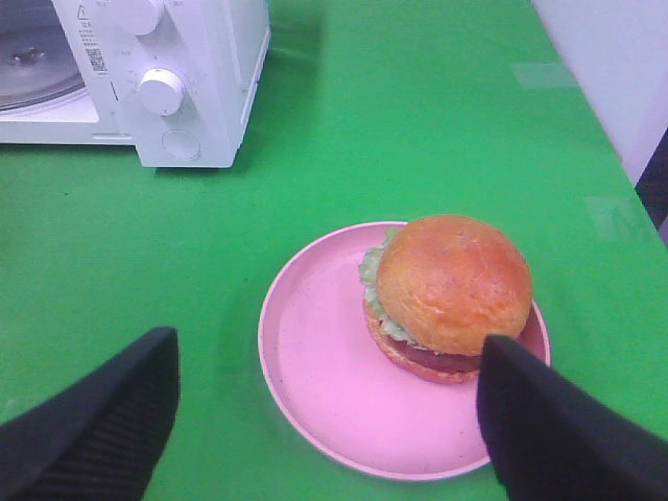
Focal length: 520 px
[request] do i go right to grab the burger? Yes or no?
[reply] yes
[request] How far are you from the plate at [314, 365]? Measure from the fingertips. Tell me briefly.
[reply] Measured from the fingertips, the plate is 267 mm away.
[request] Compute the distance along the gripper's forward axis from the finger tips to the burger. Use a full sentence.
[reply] The remaining forward travel before the fingers are even with the burger is 180 mm.
